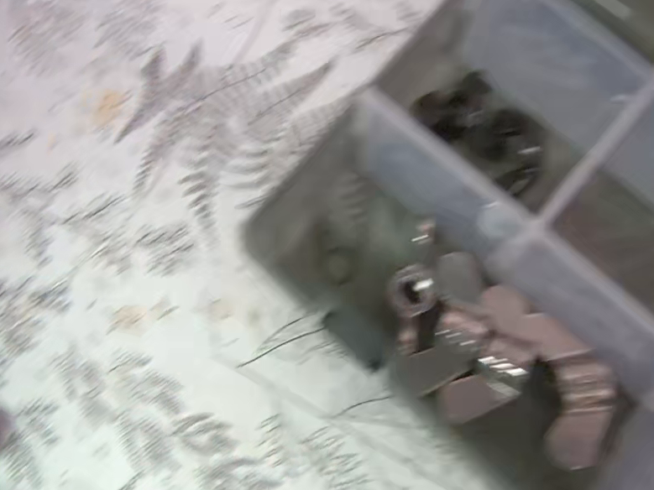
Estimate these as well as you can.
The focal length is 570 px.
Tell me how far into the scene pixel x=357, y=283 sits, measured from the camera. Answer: Around 9.5 inches
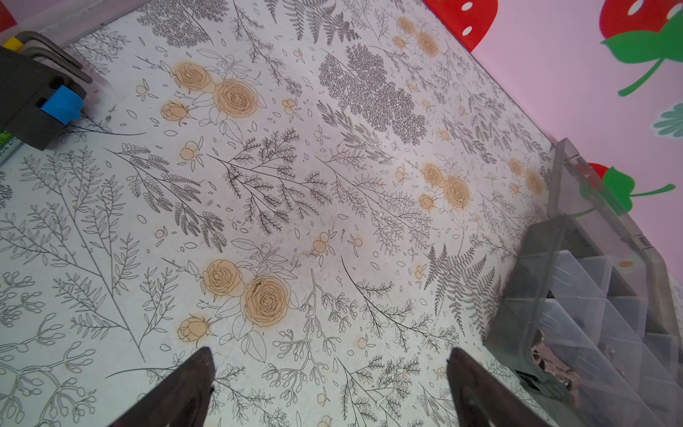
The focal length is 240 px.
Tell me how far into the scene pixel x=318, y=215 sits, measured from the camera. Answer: Around 9.4 inches
